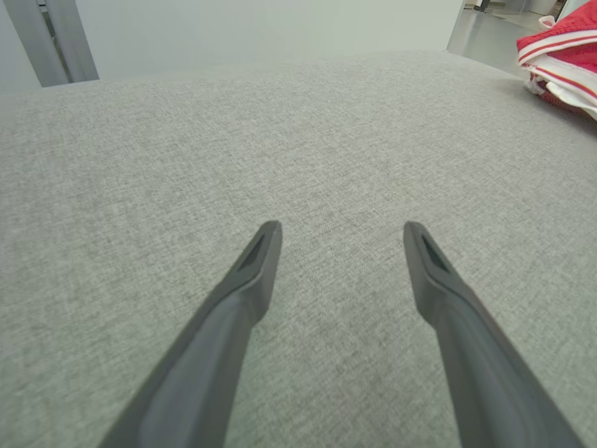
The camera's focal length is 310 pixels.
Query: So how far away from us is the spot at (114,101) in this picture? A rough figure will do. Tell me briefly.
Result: The spot at (114,101) appears at a camera distance of 0.20 metres.
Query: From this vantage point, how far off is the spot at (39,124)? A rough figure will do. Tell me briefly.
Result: The spot at (39,124) appears at a camera distance of 0.18 metres.
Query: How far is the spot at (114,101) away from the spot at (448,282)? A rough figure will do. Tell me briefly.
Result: From the spot at (114,101) to the spot at (448,282) it is 0.22 metres.
